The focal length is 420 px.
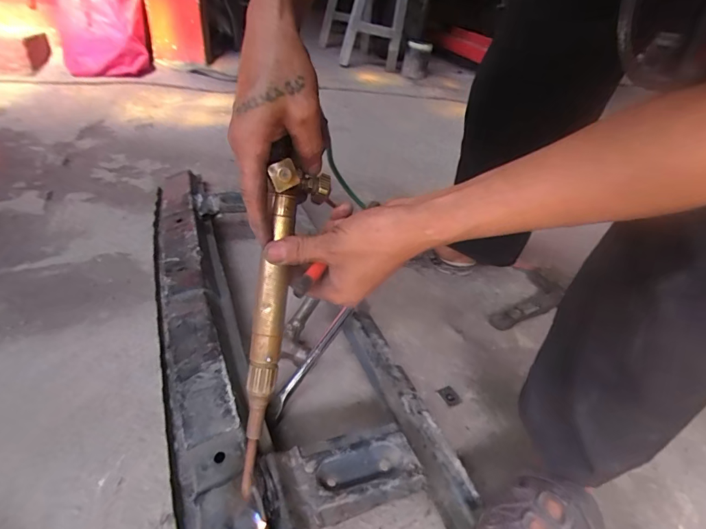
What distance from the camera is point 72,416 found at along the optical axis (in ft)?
2.022

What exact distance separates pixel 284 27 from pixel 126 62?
2092 millimetres

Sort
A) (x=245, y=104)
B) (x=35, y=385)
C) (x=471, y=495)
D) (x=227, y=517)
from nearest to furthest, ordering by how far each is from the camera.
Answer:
(x=245, y=104) < (x=227, y=517) < (x=471, y=495) < (x=35, y=385)

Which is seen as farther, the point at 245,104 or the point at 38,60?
the point at 38,60

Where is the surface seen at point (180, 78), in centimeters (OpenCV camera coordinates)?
(-84.7, -91.6, 204.6)

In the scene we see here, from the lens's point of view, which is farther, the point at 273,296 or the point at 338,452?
the point at 338,452

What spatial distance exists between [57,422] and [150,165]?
92.6 cm

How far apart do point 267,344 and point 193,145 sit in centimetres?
137.4

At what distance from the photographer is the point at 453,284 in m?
1.005

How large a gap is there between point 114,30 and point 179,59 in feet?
0.963

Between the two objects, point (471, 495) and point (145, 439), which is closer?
point (471, 495)

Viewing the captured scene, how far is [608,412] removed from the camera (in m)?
0.439

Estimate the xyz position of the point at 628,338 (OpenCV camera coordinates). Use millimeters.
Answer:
(262, 70, 396)

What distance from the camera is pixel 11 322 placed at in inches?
29.69

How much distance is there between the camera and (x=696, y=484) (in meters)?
0.634

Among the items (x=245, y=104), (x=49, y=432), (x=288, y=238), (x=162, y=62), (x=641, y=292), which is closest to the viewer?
(x=245, y=104)

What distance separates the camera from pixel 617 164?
26.5cm

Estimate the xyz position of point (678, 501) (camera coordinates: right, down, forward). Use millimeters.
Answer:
(475, 347, 608)

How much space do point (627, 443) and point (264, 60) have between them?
50.4cm

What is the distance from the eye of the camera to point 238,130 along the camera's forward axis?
312 mm

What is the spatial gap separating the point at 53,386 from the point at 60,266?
33.0 cm

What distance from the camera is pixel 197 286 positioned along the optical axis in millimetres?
710

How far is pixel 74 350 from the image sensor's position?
2.345 ft
